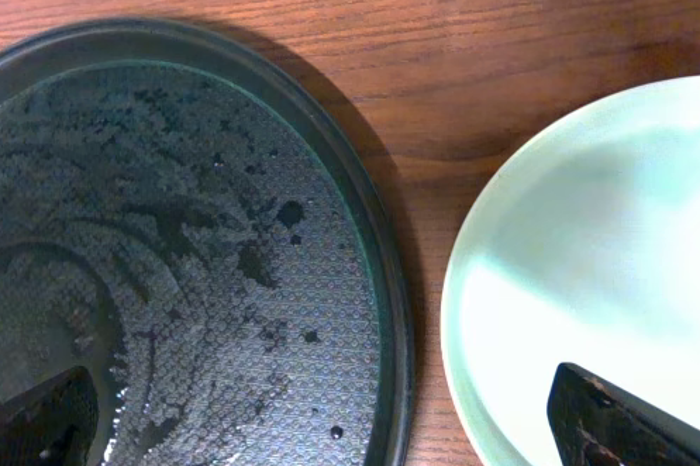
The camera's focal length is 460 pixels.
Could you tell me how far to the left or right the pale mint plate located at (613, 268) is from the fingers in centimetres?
Seen from the wrist camera, the pale mint plate located at (613, 268) is offset from the fingertips by 12.3 cm to the right.
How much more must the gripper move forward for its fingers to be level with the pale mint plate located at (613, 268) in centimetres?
In the gripper's forward direction, the gap from the tips to the pale mint plate located at (613, 268) measures 9.4 cm.
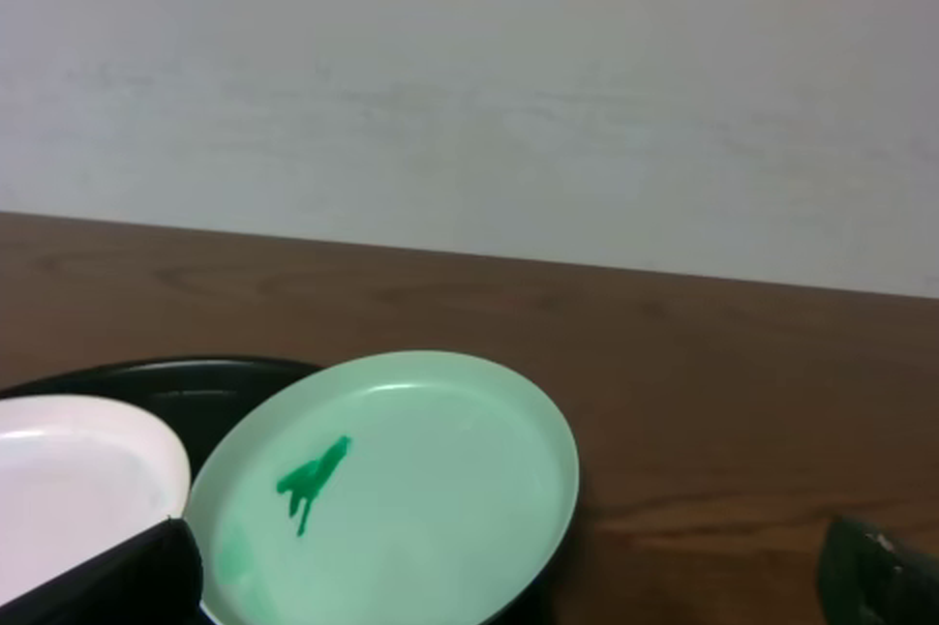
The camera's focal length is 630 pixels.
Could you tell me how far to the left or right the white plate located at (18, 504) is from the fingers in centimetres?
Seen from the wrist camera, the white plate located at (18, 504) is offset from the fingertips by 23.9 cm to the left.
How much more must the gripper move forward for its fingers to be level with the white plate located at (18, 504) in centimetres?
In the gripper's forward direction, the gap from the tips to the white plate located at (18, 504) measures 17.5 cm.
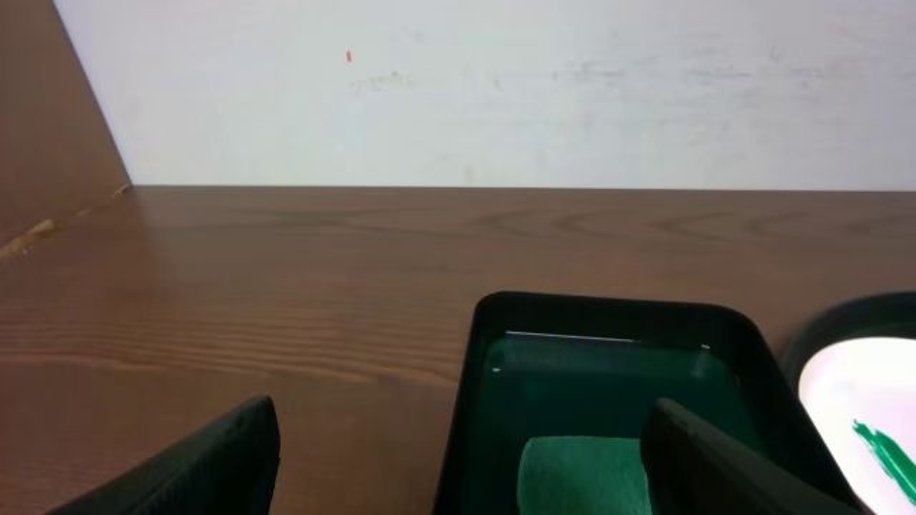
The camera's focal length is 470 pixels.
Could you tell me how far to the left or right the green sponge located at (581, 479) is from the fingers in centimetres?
Seen from the wrist camera, the green sponge located at (581, 479) is offset from the fingertips by 5.9 cm to the right.
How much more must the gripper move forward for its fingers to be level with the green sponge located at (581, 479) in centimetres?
In the gripper's forward direction, the gap from the tips to the green sponge located at (581, 479) measures 8.3 cm.
